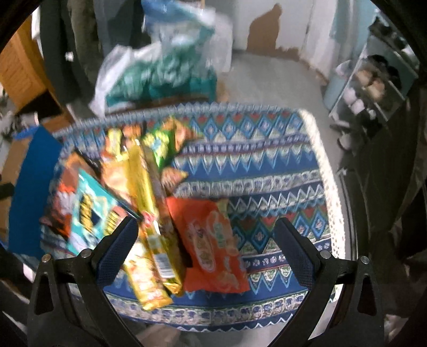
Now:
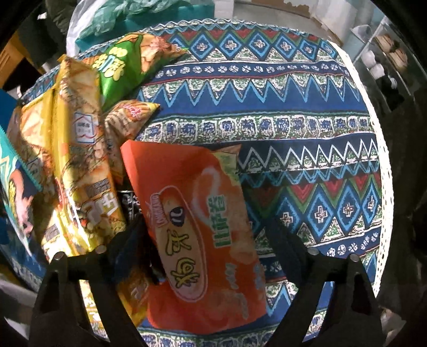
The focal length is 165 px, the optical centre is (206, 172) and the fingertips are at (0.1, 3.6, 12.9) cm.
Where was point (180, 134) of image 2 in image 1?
[200, 191]
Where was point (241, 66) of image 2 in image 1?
[235, 145]
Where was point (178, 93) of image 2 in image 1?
[198, 165]
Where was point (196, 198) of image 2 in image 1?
[208, 225]
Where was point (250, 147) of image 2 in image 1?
[239, 198]
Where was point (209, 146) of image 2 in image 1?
[214, 199]
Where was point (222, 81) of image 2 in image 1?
[223, 156]
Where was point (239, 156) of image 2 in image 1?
[232, 203]
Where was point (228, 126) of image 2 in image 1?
[227, 186]
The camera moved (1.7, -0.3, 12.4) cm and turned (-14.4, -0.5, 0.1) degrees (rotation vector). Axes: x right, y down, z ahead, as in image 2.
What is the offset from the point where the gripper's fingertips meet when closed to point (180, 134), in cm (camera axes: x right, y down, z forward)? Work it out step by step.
Match in image 1: (200, 191)
Lens distortion: too large to triangulate
Depth by eye ≈ 15.0 cm
Right of the camera = (x − centre x) × depth ÷ focal length = (180 − 206) × 15.0 ÷ 165 = -2.4 cm
Down from the camera = (y − centre y) × depth ÷ focal length = (134 − 172) × 15.0 ÷ 165 = -3.5 cm
Offset = (right, down, depth) − fingertips = (-2.4, -3.5, 15.0) − (0.1, 3.6, 12.9) = (-2.5, -7.1, 2.1) cm
Between the fingers? no
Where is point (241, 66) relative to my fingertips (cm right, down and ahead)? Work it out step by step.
Match in image 1: (235, 145)
Lens distortion: too large to triangulate
Depth by eye ≈ 15.9 cm
Right of the camera ≈ 4.0 cm
Down from the camera ≈ -12.3 cm
Offset = (right, down, depth) − fingertips = (4.0, -12.3, 15.9) − (0.1, 3.6, 12.9) = (3.9, -15.9, 3.0) cm
Between the fingers? no
